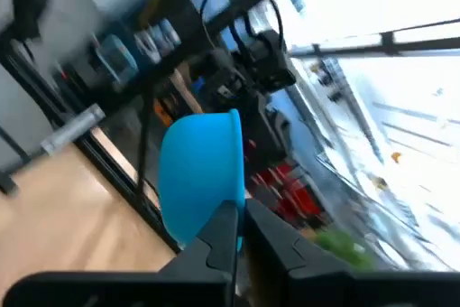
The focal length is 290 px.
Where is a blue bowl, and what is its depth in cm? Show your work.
Location: (200, 172)
Edges: (158, 181), (242, 175)
Size in pixels = √((242 - 158)² + (181 - 175)²) = 84 px
True size ≈ 3.3 cm
Distance from the camera = focal length × true size / size in pixels = 290 × 3.3 / 84 = 11.4 cm
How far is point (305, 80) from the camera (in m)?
4.842
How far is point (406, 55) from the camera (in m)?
1.872
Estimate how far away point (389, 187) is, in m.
4.872
